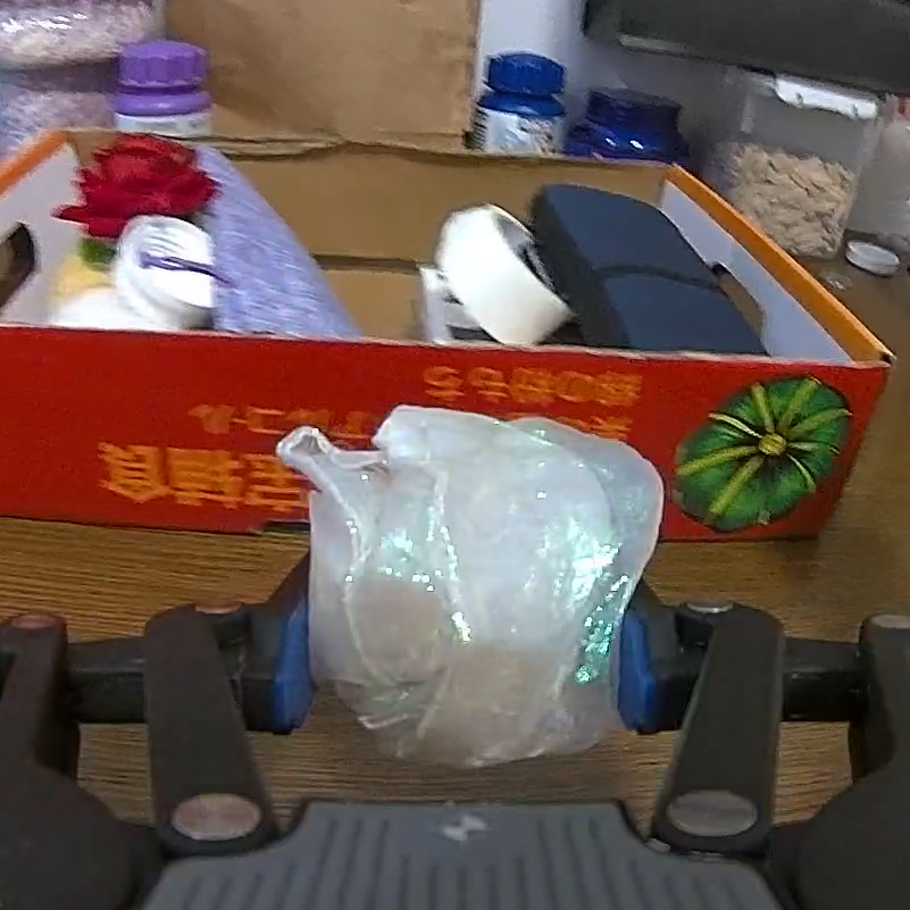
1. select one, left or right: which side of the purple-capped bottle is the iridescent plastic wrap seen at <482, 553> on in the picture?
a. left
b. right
b.
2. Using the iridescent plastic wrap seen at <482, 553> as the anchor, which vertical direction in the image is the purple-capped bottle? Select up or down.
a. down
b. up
b.
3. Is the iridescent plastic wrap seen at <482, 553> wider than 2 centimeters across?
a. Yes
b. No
a.
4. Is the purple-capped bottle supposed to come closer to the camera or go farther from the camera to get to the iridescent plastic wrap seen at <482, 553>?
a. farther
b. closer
b.
